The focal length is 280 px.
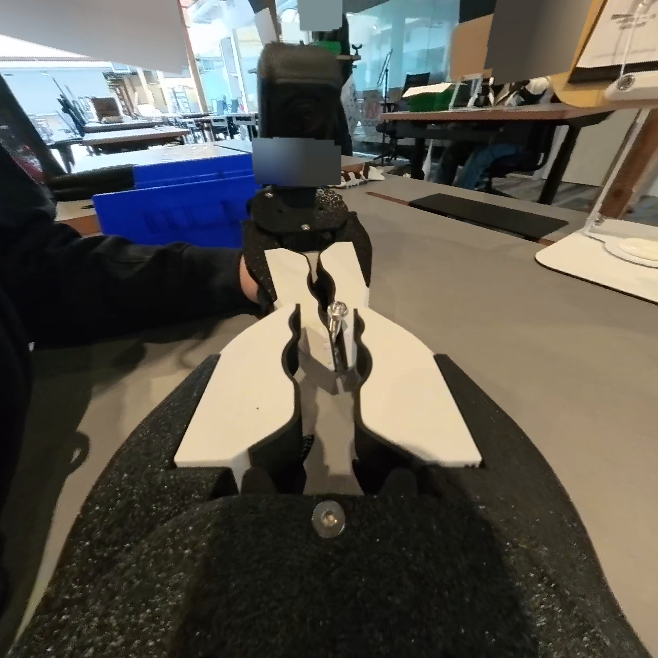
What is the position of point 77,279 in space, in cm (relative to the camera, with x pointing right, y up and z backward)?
(-22.5, 4.4, -24.7)

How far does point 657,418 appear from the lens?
17.9cm

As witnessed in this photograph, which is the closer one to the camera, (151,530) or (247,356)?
(151,530)

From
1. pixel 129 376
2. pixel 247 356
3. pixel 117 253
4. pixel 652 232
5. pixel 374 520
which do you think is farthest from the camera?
pixel 652 232

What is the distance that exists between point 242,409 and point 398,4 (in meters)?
5.95

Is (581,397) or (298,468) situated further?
(581,397)

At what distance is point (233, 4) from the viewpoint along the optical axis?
4.79 metres

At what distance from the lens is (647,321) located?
249mm

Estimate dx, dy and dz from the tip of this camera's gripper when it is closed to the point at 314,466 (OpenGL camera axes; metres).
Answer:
(-0.009, -0.094, -0.026)

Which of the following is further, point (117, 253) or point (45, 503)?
point (117, 253)

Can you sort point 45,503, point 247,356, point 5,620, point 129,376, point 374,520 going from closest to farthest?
1. point 374,520
2. point 247,356
3. point 5,620
4. point 45,503
5. point 129,376

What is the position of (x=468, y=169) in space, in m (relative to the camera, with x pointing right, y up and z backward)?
(0.971, 1.104, -1.914)

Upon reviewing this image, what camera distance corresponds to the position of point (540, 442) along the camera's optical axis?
0.562 ft

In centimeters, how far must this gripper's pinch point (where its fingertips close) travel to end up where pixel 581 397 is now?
19.3

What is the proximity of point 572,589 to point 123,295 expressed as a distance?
1.050 ft

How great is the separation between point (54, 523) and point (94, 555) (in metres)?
0.17

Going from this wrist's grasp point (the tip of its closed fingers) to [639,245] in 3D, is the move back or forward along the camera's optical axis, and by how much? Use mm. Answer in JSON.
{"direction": "forward", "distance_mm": 195}

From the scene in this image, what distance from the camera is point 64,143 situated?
7.127ft

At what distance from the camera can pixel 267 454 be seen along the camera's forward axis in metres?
0.07

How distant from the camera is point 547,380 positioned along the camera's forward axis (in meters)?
0.21

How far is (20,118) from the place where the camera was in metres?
1.01

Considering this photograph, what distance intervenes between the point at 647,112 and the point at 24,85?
6.29 meters

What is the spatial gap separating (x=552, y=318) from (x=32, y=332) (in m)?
0.49

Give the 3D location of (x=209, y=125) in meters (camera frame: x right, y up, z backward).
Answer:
(-1.904, 3.248, -4.401)

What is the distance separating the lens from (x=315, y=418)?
194mm

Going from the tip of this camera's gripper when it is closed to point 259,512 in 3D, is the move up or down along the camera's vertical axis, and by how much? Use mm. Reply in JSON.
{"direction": "down", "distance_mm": 43}

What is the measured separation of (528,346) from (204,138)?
19.211 feet
